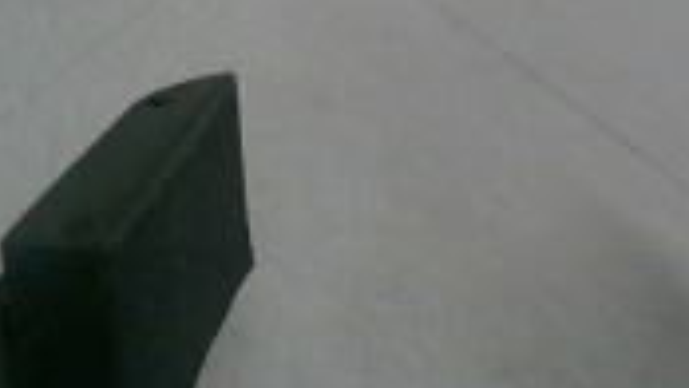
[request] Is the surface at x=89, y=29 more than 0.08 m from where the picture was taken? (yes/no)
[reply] yes
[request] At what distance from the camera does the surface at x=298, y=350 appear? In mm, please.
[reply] 122
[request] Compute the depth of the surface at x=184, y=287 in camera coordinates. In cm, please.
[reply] 8.1
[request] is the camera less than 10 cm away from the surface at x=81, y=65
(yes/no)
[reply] no
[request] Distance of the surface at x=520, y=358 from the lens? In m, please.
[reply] 0.120
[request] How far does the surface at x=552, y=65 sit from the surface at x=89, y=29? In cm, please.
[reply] 7.7
